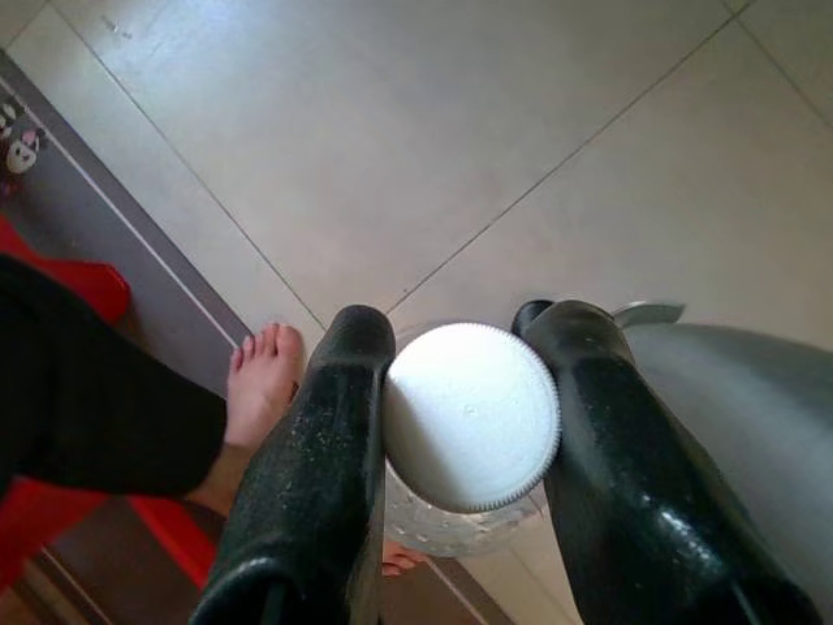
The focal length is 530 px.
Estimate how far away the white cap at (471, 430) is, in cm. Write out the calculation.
Actual size ~ 2.7 cm
Endpoints: (471, 323), (471, 511)
Apparent size = 511 - 323 = 188 px
Depth = focal length * actual size / apparent size = 530 * 2.7 / 188 = 7.6 cm
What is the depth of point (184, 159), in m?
0.667
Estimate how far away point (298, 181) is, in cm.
64.4
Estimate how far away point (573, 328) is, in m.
0.086
